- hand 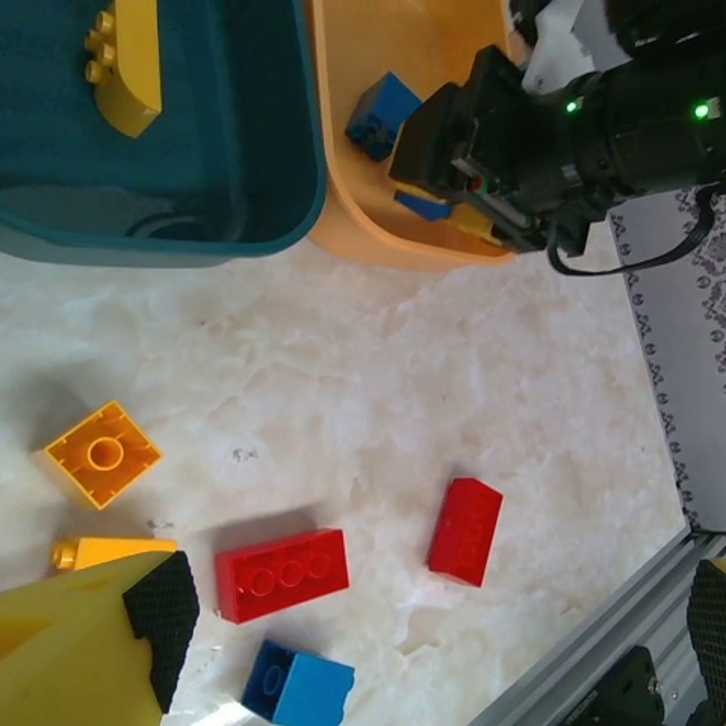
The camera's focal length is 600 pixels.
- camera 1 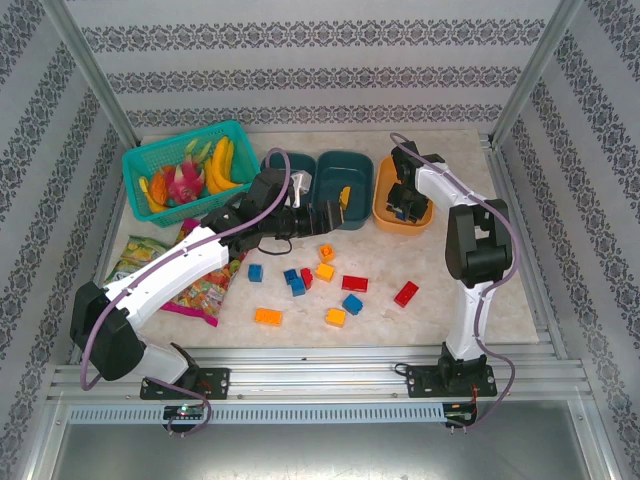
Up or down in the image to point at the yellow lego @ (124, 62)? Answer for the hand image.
That's a move up.

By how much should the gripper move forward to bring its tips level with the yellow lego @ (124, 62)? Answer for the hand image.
233 millimetres ahead.

